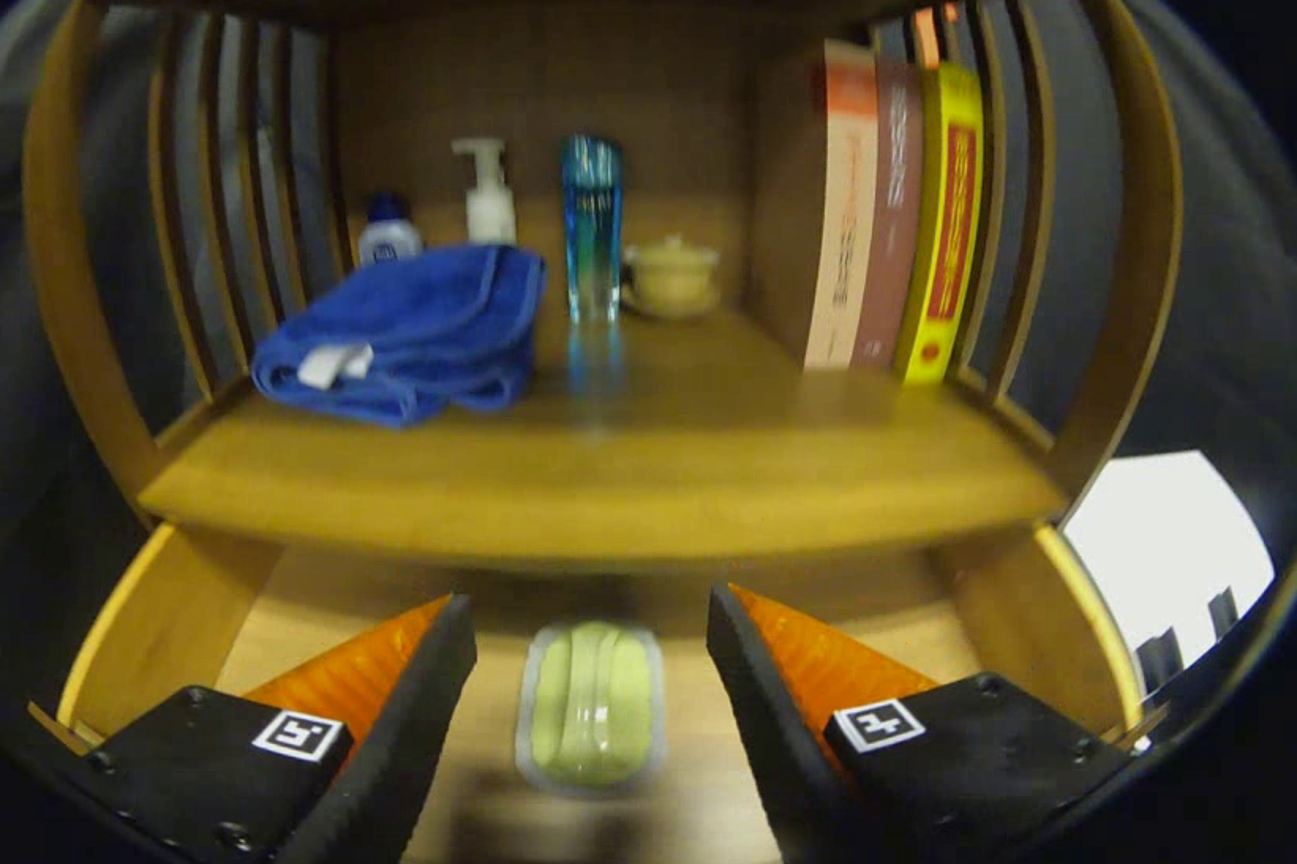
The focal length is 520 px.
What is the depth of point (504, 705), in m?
0.23
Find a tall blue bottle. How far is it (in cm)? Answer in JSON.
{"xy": [591, 225], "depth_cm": 43.4}
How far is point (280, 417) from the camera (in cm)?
31.0
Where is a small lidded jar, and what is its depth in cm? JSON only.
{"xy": [672, 275], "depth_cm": 42.7}
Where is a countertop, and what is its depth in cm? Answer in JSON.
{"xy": [609, 482], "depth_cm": 25.4}
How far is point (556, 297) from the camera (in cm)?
51.1
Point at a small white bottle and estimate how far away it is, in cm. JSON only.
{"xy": [389, 234], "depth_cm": 44.8}
